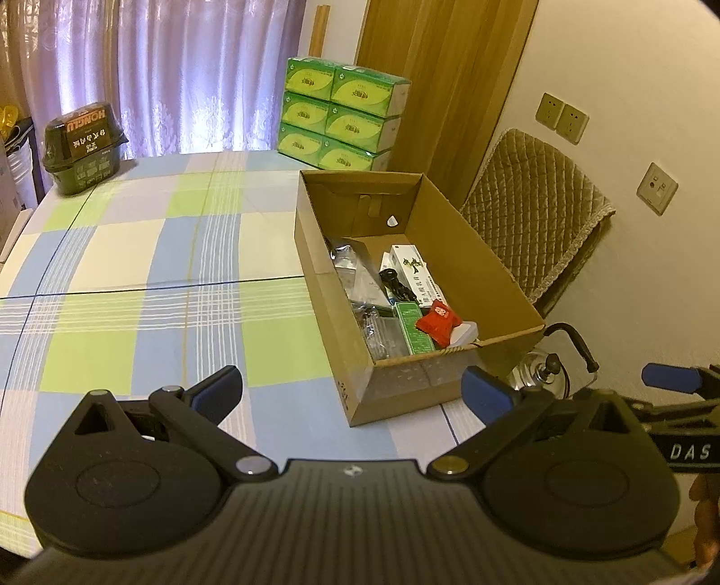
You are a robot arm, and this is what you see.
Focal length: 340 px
### Using depth, how far is the checked cloth located at (135, 270) from pixel (234, 381)?
[A] 43.2cm
[B] 19.7cm
A

### Say how far pixel (344, 182) is from pixel (548, 380).
[A] 58.4cm
[B] 104.7cm
[C] 187.6cm
[D] 32.6cm
A

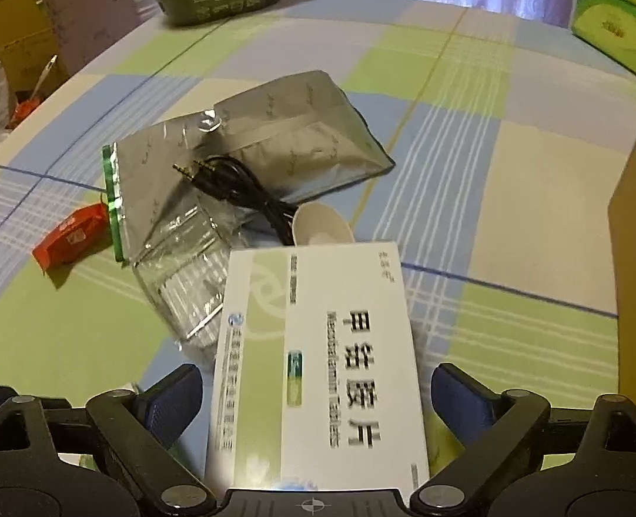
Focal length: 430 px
### Using depth, how far is the white Mecobalamin tablet box located at (319, 357) from pixel (347, 324)?
[A] 1.4cm
[B] 2.5cm
A

### Say how far the white spoon located at (319, 222) is from pixel (271, 237).
[A] 1.5cm
[B] 0.7cm
[C] 3.3cm
C

